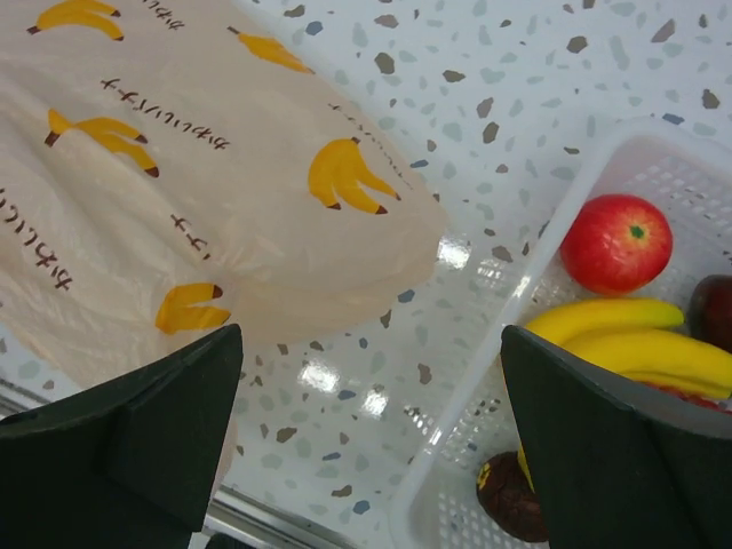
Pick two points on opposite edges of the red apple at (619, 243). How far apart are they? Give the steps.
Real size ≈ 7.6 cm
Edge pixels: (592, 290), (645, 200)
Size in the image = √((645 - 592)² + (290 - 200)²) = 104 px
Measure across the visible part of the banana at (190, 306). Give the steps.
Real size ≈ 1.8 cm
Edge pixels: (187, 285), (194, 328)
Size in the image = √((194 - 187)² + (328 - 285)²) = 44 px
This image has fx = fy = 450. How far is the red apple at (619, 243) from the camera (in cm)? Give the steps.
Distance from the camera = focal length × real size / size in the image = 450 × 7.6 / 104 = 32.9 cm
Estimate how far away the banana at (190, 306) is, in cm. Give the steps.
Distance from the camera = focal length × real size / size in the image = 450 × 1.8 / 44 = 18.4 cm
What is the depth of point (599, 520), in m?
0.09
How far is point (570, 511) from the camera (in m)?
0.10
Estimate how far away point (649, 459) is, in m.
0.07
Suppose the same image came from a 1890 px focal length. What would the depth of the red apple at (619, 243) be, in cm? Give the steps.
Distance from the camera = focal length × real size / size in the image = 1890 × 7.6 / 104 = 138.1 cm
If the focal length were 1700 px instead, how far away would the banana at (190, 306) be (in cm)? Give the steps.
Distance from the camera = focal length × real size / size in the image = 1700 × 1.8 / 44 = 69.5 cm
